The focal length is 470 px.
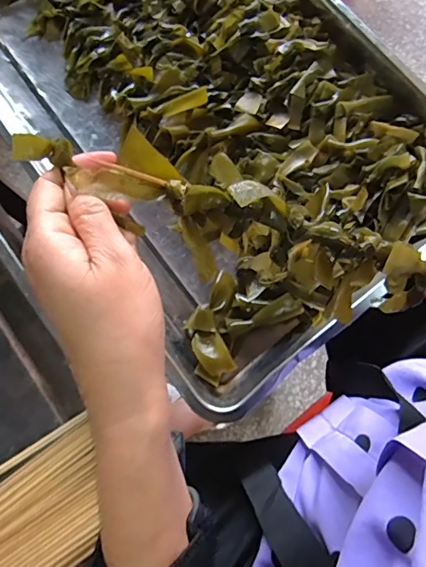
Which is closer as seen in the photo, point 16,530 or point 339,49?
point 16,530

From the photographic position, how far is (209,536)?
0.867ft

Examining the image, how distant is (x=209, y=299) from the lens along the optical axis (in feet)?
1.56

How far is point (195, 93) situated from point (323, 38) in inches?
6.39

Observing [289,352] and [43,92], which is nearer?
[289,352]

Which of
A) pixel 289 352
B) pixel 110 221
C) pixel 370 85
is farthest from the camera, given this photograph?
pixel 370 85

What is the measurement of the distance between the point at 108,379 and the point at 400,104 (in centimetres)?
44.3

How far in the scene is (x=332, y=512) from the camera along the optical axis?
35.9 centimetres

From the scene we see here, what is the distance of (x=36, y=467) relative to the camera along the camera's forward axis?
1.516 feet

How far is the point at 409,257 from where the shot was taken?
0.857 feet

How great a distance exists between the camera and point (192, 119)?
502mm

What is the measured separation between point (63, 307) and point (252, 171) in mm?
331

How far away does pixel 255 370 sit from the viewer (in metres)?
0.47

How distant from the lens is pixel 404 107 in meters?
0.49

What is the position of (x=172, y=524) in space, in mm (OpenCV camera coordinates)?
(-19, 111, 240)

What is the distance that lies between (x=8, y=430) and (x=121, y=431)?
0.982 ft

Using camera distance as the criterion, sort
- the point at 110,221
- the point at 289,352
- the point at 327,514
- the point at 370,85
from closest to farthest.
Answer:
1. the point at 110,221
2. the point at 327,514
3. the point at 289,352
4. the point at 370,85

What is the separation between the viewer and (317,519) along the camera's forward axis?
0.36 metres

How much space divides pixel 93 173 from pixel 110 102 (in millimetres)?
313

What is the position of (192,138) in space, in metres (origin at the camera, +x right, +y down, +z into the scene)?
(-0.023, -0.164, 0.505)

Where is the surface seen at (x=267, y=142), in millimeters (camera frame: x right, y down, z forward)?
(61, -157, 499)

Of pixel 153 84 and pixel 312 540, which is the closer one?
pixel 312 540

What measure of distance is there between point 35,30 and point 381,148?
41.9 centimetres
